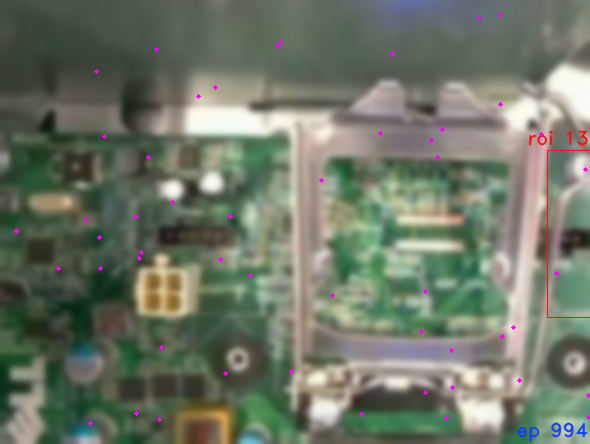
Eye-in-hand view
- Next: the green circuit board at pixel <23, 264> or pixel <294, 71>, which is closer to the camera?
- pixel <294, 71>
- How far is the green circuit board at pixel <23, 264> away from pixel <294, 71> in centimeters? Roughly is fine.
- approximately 8 centimetres
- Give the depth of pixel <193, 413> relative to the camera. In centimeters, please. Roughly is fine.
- approximately 16 centimetres
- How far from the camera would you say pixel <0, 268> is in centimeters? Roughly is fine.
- approximately 17 centimetres
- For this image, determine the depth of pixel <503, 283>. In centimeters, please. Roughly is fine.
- approximately 15 centimetres
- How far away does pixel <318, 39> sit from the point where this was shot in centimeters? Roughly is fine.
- approximately 12 centimetres
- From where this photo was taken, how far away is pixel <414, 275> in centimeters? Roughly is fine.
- approximately 16 centimetres
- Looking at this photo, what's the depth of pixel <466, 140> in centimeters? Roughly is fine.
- approximately 13 centimetres
